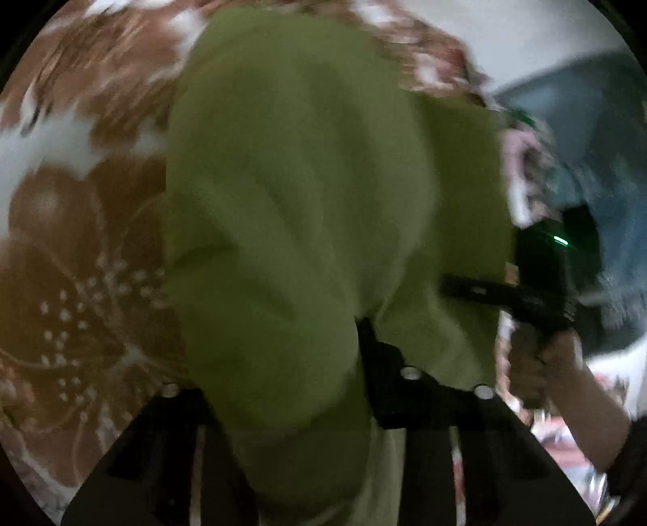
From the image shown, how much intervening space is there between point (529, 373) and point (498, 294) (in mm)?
108

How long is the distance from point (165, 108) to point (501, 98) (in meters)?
1.153

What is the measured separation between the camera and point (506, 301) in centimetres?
15.1

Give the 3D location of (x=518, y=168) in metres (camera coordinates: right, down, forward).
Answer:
(0.634, -0.333, 0.608)

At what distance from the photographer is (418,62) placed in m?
0.380

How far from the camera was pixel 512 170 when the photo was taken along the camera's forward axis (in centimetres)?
59.1

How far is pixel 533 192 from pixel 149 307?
106.0cm

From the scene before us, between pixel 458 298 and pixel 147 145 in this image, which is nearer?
pixel 147 145

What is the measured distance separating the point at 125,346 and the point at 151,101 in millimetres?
143

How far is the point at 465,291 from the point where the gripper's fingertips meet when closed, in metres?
0.120

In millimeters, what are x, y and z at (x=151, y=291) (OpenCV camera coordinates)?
(-87, 11, 100)

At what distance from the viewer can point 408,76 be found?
356mm

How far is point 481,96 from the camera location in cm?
53.3

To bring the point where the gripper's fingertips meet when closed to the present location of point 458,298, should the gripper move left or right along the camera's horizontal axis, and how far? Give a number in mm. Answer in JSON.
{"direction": "right", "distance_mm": 105}

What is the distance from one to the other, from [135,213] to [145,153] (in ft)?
0.117

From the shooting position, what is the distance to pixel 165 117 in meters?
0.105

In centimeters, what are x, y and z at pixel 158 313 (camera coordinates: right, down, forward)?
(-8.3, 2.2, 10.1)

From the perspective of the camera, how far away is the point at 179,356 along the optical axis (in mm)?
102

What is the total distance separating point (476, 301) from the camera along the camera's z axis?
173 millimetres

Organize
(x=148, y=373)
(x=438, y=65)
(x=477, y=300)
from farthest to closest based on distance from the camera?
(x=438, y=65), (x=477, y=300), (x=148, y=373)

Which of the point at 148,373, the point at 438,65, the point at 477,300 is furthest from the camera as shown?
the point at 438,65

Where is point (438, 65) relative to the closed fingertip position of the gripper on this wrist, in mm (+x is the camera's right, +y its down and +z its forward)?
(275, -541, 295)

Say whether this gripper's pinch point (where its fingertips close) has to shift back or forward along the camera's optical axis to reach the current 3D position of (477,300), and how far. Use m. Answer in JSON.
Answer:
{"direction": "forward", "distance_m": 0.041}

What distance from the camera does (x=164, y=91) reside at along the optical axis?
10.2 centimetres

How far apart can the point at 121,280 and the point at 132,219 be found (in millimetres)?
32

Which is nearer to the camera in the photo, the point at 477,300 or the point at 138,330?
the point at 138,330

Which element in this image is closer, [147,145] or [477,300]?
[147,145]
